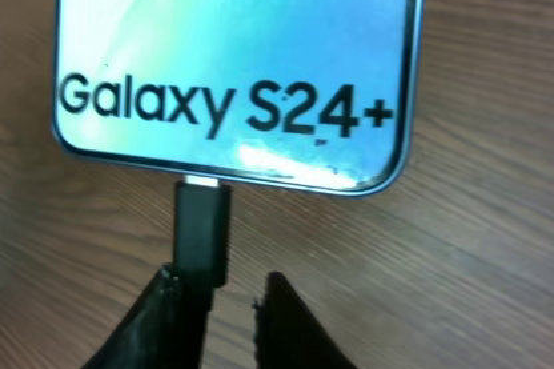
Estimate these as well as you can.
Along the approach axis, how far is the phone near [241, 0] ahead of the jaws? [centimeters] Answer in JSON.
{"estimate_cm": 0.9}
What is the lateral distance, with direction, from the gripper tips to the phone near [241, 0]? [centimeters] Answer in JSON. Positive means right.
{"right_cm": 0.2}
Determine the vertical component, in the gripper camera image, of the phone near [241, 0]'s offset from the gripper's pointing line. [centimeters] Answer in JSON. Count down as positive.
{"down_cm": -6.1}
